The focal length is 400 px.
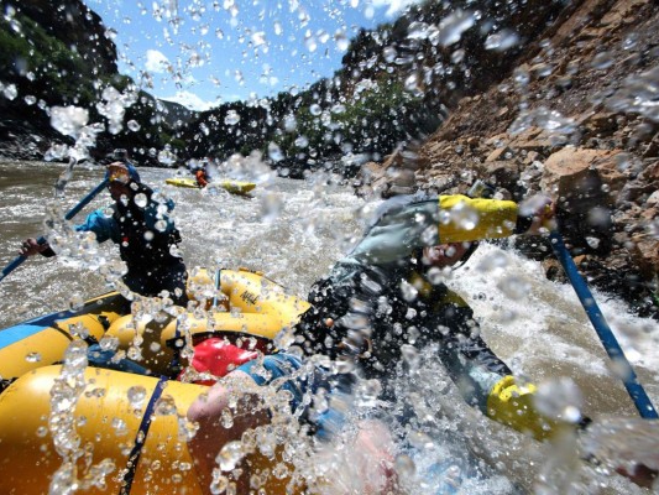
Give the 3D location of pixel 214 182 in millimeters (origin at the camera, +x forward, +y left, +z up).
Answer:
(14445, 4193, 2366)

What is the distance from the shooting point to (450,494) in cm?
218

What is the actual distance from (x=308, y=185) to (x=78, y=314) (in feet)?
64.7

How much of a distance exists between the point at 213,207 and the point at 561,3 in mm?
15903

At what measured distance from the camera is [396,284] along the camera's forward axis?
107 inches

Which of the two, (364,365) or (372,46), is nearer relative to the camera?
(364,365)

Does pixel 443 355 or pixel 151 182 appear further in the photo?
pixel 151 182

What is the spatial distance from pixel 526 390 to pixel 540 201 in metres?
1.12

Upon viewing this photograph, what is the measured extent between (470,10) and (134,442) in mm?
27612

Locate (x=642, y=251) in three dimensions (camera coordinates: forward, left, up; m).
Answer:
(3.92, -3.08, -0.04)

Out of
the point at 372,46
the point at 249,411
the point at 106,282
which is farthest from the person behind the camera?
the point at 372,46

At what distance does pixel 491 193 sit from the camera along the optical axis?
292 centimetres

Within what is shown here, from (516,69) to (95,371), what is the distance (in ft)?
62.9

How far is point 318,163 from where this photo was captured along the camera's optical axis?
36.3m

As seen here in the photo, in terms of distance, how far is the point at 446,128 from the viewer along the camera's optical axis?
15774 millimetres

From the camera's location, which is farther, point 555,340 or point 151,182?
point 151,182

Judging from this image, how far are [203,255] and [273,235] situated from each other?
1.44 meters

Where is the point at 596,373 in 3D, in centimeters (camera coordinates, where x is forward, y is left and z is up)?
(340, -228, -107)

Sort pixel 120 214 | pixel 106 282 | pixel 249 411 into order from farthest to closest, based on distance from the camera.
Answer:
pixel 106 282
pixel 120 214
pixel 249 411

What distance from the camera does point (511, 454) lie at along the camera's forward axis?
102 inches

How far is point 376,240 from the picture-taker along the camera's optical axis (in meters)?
2.69

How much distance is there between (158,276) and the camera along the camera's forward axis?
3.76m

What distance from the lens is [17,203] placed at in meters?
8.21
